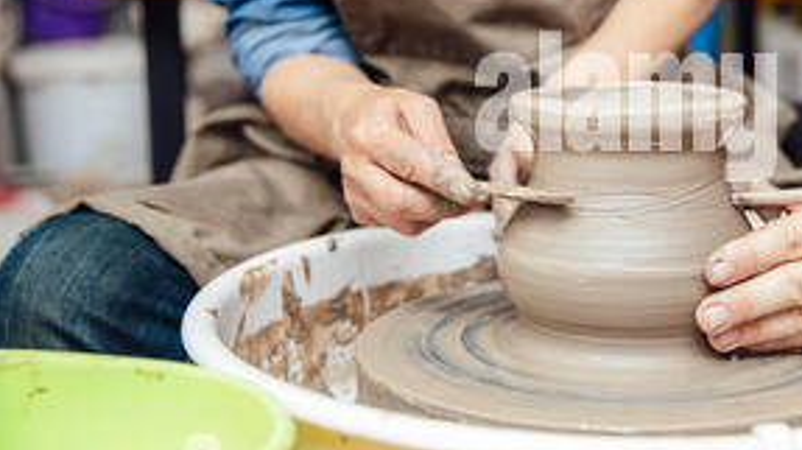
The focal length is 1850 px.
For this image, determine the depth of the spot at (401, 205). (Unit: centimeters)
I'd say 123.2 cm.
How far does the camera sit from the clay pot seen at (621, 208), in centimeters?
About 115.5 cm.
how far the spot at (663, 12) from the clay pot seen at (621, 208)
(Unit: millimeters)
Roughly 386 mm.
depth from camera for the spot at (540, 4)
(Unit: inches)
About 58.6 in.
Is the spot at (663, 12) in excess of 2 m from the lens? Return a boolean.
false
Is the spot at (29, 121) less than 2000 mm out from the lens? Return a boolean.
false
